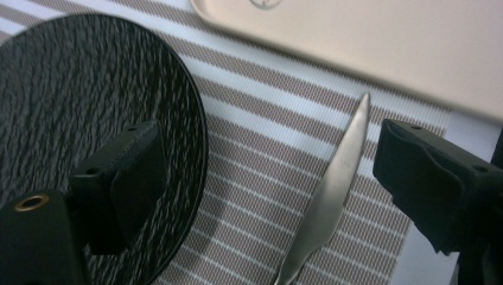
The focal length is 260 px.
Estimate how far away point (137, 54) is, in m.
0.180
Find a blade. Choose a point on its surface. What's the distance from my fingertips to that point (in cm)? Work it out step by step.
Where the fingertips would meet: at (262, 131), depth ≈ 10.8 cm
Blade: at (318, 226), depth ≈ 15.8 cm
Ahead = object depth - fingertip depth = 15.8 - 10.8 = 5.0 cm
Right of the fingertips ≈ 3.6 cm
Down from the fingertips ≈ 5.6 cm
Total distance = sqrt(ahead^2 + right^2 + down^2) = sqrt(5.0^2 + 3.6^2 + 5.6^2) = 8.3 cm
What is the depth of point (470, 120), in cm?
15.7
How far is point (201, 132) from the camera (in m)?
0.160
